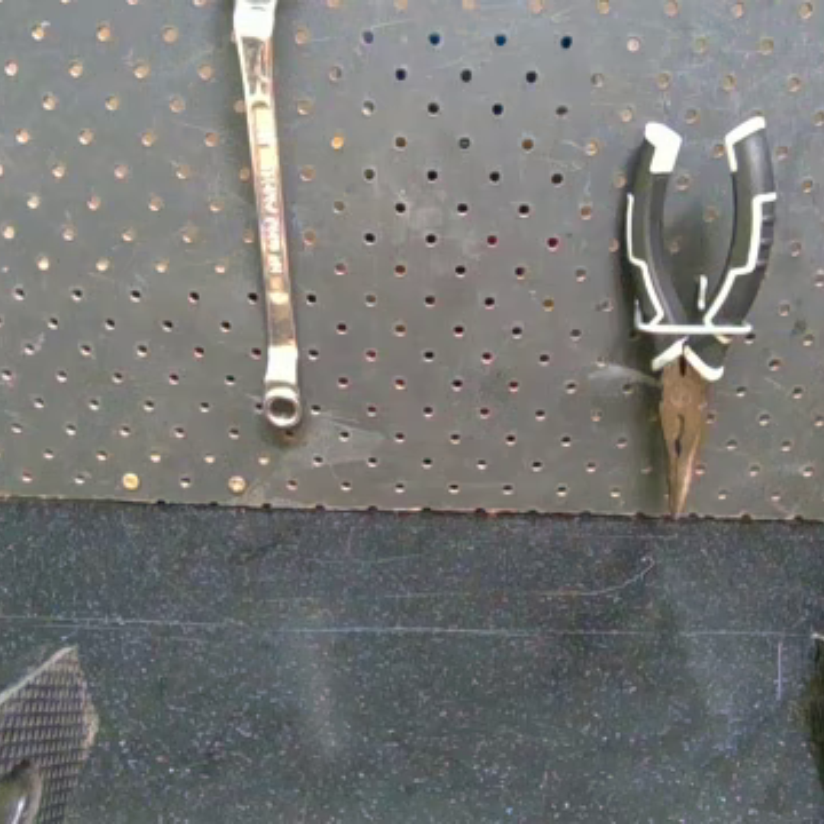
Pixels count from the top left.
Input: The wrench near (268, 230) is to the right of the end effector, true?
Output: no
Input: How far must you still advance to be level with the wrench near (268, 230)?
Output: 0.238 meters
